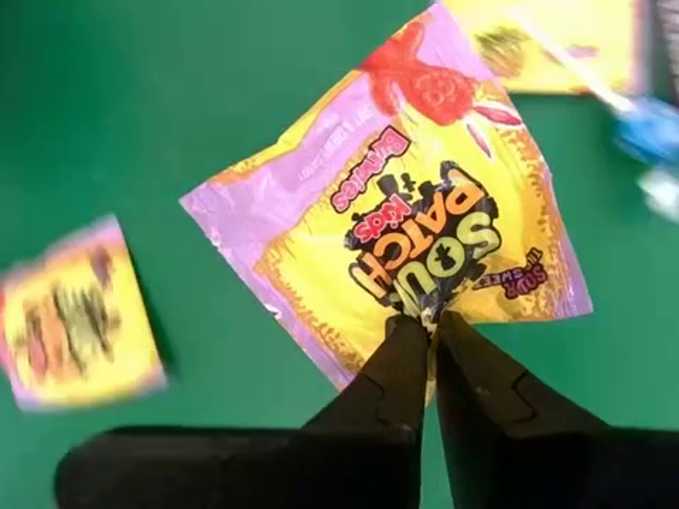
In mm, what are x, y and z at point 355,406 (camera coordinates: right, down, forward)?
(2, 21, 63)

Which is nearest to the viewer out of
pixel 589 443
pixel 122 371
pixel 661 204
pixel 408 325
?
pixel 589 443

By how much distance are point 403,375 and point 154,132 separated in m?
0.179

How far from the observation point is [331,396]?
0.186 meters

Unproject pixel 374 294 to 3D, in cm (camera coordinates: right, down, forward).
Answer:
(0.8, 0.9, 10.7)

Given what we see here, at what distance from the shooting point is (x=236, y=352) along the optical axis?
0.195 metres

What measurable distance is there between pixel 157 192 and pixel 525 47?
16.1cm

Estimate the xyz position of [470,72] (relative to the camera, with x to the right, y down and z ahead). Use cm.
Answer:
(3.0, -4.2, 10.3)

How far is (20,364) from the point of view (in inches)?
7.58

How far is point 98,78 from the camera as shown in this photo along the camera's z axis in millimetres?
214

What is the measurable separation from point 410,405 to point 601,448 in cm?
3.1

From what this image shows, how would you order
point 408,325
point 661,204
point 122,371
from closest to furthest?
point 408,325 < point 661,204 < point 122,371

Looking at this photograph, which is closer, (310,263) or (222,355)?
(310,263)

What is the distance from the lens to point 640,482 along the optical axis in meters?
0.033

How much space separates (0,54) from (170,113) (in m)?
0.093

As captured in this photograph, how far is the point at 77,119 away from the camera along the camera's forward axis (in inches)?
8.48

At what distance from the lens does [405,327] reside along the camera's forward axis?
0.311 ft

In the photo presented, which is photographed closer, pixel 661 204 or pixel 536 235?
pixel 536 235

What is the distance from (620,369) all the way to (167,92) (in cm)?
21.9

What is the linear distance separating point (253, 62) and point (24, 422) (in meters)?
0.191

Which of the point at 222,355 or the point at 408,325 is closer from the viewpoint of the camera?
the point at 408,325

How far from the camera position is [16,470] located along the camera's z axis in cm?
21.3

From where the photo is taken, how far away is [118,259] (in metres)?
0.204
